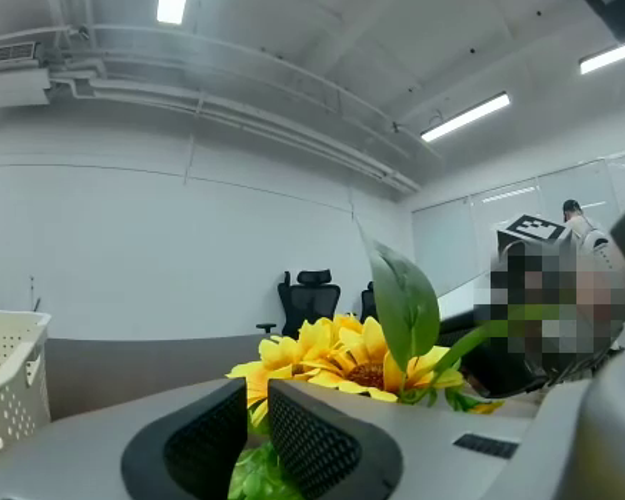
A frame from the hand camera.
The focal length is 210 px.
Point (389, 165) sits 3.88 m from the camera.
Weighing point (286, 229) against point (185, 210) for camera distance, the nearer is point (185, 210).
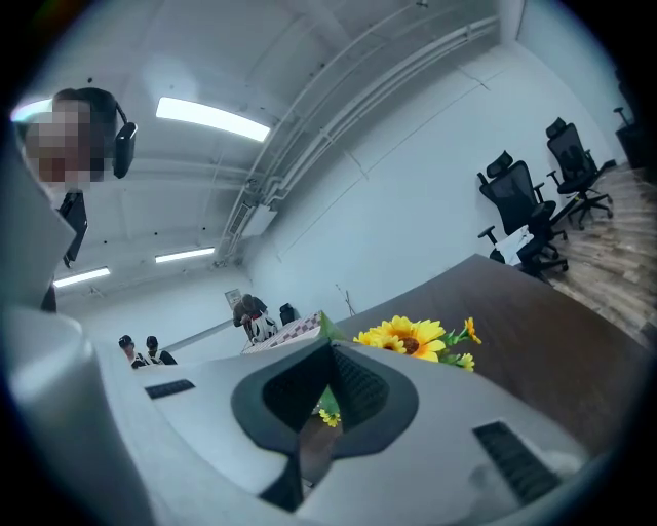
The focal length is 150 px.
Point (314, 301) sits 3.11 m from the camera.
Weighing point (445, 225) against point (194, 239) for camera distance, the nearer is point (445, 225).
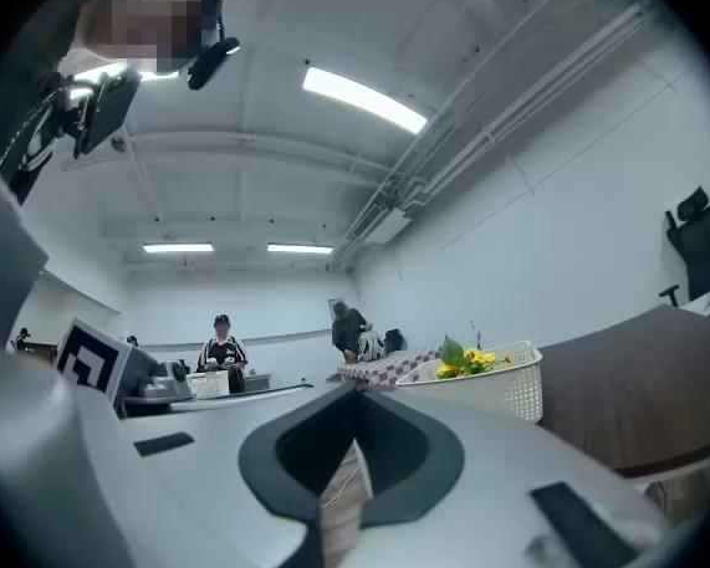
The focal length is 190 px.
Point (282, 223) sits 3.35 m from the camera.
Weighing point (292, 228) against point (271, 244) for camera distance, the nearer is point (271, 244).
